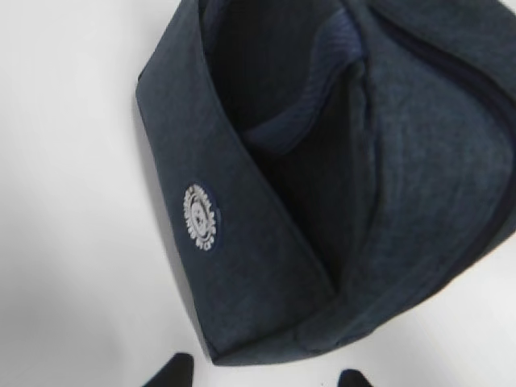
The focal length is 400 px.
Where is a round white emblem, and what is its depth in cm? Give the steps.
Position in the image: (201, 218)
Endpoints: (192, 183), (209, 250)
Span in the image = √((209 - 192)² + (250 - 183)²) = 69 px
Physical span ≈ 3.8 cm
Depth = focal length × physical span / span in the image = 400 × 3.8 / 69 = 22.0 cm
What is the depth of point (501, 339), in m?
0.30
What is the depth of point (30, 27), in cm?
34.7
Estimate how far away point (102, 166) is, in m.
0.29
